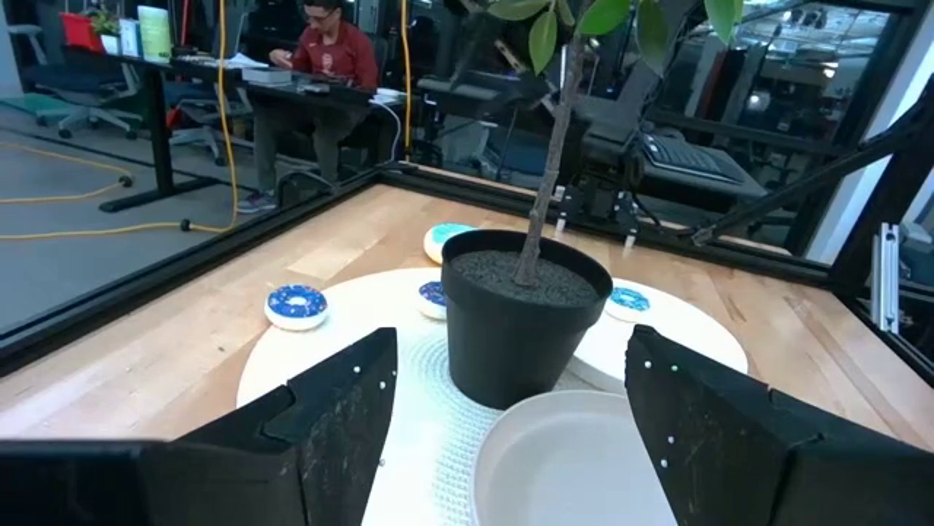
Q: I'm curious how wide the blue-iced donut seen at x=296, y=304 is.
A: 4.9 cm
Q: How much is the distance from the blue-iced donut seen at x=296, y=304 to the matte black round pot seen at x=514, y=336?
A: 19.2 cm
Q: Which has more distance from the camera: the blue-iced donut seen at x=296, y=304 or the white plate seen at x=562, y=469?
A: the blue-iced donut
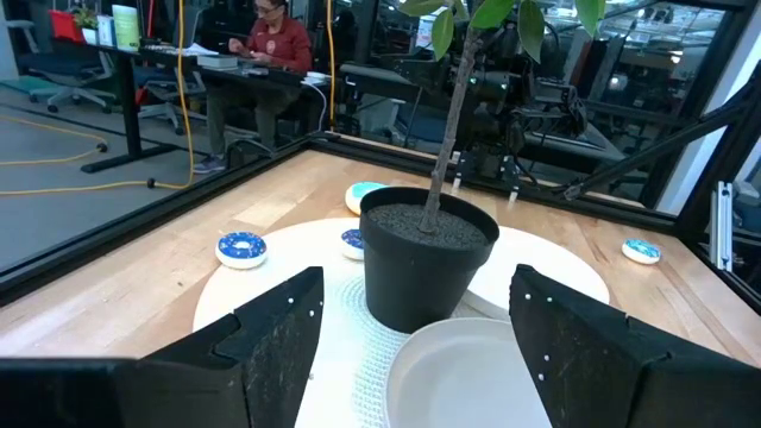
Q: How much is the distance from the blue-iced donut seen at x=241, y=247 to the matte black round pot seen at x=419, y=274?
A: 19.2 cm
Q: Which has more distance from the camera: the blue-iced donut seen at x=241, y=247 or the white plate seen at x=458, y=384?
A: the blue-iced donut
